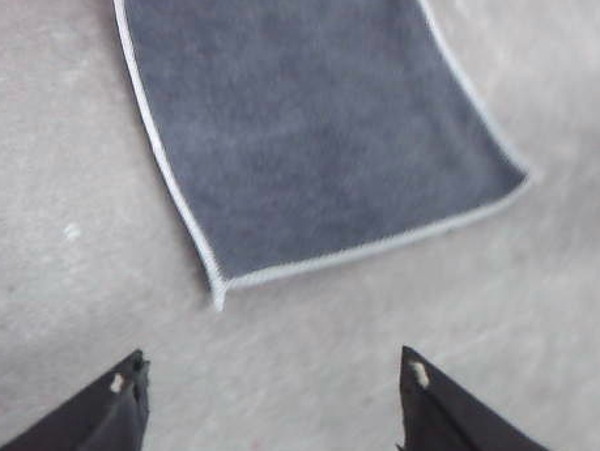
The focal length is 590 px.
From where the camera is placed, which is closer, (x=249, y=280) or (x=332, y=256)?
(x=249, y=280)

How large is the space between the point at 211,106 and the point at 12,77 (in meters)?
0.120

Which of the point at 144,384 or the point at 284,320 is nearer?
the point at 144,384

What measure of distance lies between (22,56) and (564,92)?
1.346 feet

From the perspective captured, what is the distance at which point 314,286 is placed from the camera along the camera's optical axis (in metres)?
0.349

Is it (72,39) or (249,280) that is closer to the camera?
(249,280)

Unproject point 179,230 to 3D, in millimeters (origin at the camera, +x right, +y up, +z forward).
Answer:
(-69, -3, 340)

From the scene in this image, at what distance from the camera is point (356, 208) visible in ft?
1.249

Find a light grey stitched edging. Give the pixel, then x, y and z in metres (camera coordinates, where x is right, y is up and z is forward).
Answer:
[160, 154], at (-0.085, 0.043, 0.358)

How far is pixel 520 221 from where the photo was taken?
1.384 feet

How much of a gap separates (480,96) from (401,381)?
0.382 metres

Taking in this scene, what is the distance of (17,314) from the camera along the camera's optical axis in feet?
0.971

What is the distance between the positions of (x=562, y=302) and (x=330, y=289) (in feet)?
0.539

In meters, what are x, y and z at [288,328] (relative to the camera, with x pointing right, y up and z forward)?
(-0.007, -0.058, 0.334)

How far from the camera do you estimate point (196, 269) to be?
0.332 metres

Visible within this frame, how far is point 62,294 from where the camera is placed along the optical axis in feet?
1.007

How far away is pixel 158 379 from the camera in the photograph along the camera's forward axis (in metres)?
0.303

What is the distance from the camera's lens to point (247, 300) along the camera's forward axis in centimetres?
33.4
